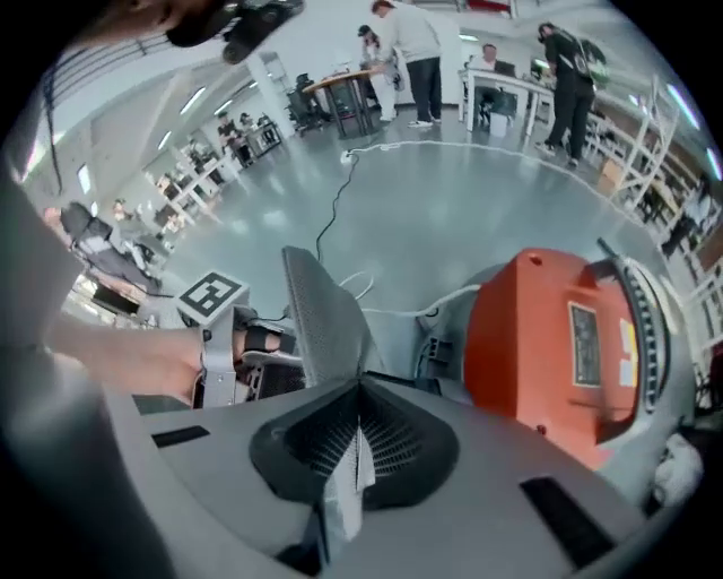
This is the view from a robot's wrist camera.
Prompt: closer to camera: the spot at pixel <395, 179> or the spot at pixel <290, 360>? Reply in plain English.
Response: The spot at pixel <290, 360> sits closer.

Prompt: Which of these is closer to the viewer: the spot at pixel <479, 320> or the spot at pixel <280, 379>? Reply in plain English.
Response: I'd say the spot at pixel <479, 320>.

Prompt: Given 4.8 cm, is the spot at pixel <499, 360> nearer the camera than that? Write 1 for yes and 0 for no.
Response: 0

Prompt: Kindly provide the distance between the spot at pixel <212, 352> and the spot at pixel <499, 360>. Reply in plain English.
Response: It's about 22.4 cm.

Prompt: What's the depth to the spot at pixel <212, 352>? Reply in plain English.
Response: Depth: 12.1 cm.

Prompt: So how far away from us is the spot at pixel <487, 163> in this picture? Reply in plain English.
Response: About 96.6 cm.

Prompt: If you measured straight from the spot at pixel <290, 360> to the spot at pixel <395, 179> with a ruler, what would you get? Reply in plain English.
Response: 121.4 cm or so.

